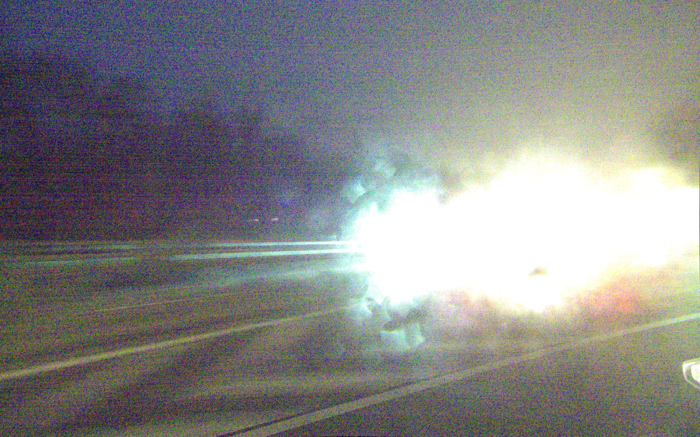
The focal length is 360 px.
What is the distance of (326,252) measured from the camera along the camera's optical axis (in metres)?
18.5

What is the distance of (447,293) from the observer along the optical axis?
824cm

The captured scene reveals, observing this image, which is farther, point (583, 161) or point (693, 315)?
point (583, 161)

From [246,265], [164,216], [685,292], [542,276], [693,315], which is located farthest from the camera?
[164,216]

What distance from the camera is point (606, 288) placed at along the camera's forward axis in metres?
8.03

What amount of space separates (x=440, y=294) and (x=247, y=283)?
596 cm

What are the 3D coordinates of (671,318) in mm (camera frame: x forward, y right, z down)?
(5732, 5089, 1491)

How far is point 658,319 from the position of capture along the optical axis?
222 inches

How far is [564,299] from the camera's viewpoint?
668 centimetres

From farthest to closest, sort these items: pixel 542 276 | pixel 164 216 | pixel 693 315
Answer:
pixel 164 216, pixel 542 276, pixel 693 315

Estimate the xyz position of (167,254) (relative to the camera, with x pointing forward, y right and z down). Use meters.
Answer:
(13.17, -6.79, 1.17)

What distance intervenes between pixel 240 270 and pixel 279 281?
159 inches

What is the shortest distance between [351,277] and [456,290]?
4776 mm

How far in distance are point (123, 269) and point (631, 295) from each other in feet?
46.2

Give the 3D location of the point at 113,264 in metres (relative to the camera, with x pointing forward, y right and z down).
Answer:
(11.82, -7.86, 1.37)

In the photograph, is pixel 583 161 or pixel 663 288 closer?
pixel 663 288

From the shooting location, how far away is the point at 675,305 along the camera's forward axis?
21.6 ft

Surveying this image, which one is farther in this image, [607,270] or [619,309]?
[607,270]

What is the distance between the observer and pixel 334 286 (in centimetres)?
1032

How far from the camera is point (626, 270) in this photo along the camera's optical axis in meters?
12.1

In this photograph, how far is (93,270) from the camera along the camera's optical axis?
11.3m

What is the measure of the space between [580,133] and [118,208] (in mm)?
34759

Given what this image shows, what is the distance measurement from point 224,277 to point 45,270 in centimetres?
502
